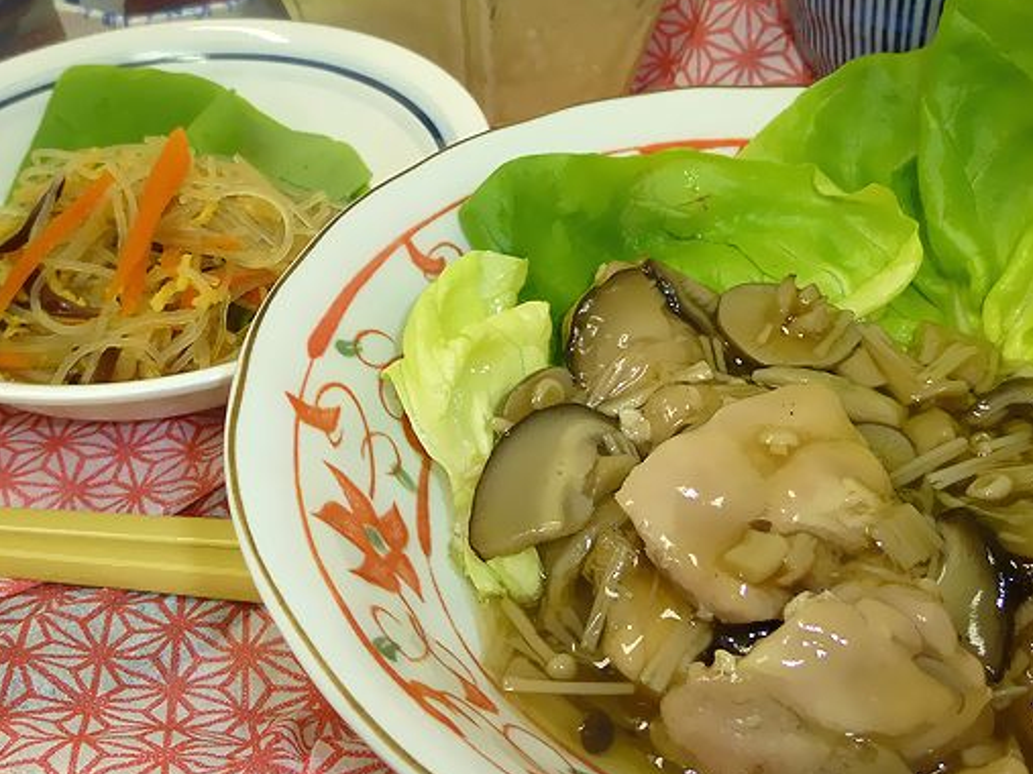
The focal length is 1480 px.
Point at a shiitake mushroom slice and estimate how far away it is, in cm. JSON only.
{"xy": [542, 479], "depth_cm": 26.9}
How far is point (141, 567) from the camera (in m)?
0.297
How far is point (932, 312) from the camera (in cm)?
30.7
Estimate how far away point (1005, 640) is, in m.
0.256
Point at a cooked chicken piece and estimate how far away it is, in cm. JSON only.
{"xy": [836, 711], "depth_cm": 23.8}
